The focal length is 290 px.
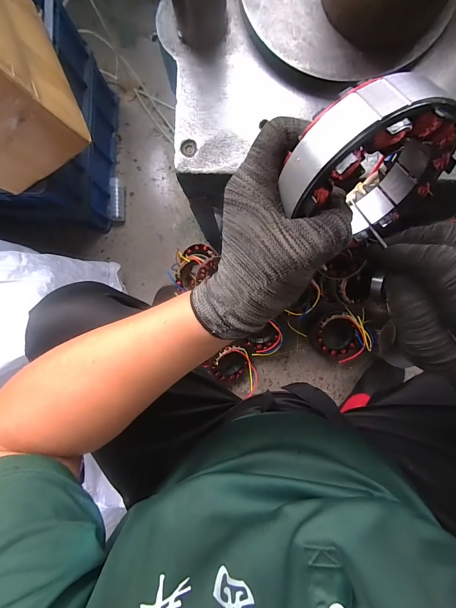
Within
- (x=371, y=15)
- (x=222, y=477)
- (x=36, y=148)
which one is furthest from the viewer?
(x=36, y=148)

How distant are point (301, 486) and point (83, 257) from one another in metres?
0.79

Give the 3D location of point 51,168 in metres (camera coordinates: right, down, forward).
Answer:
(-0.326, -0.249, 0.541)

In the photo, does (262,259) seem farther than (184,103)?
No

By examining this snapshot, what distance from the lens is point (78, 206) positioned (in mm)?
649

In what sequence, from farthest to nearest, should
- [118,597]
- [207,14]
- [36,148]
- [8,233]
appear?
[8,233]
[36,148]
[207,14]
[118,597]

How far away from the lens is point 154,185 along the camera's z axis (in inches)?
31.20

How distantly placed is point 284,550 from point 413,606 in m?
0.09

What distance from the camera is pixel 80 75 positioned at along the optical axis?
0.65 m

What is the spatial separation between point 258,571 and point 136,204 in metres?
0.84

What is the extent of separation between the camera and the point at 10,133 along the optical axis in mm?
438

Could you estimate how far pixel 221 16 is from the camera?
1.175 feet

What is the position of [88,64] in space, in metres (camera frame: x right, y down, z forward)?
(-0.320, -0.548, 0.677)

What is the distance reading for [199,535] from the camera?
0.23 m

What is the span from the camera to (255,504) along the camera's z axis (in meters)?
0.26

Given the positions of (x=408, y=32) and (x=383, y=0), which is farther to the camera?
(x=408, y=32)

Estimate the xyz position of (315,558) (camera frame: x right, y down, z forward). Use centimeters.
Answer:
(6.7, 19.5, 21.2)

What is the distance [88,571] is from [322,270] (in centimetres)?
59.8

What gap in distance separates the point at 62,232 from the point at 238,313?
754mm

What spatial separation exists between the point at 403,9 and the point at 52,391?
1.659 ft

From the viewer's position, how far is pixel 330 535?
0.23 metres

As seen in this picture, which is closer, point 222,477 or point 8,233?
point 222,477

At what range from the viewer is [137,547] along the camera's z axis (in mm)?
199
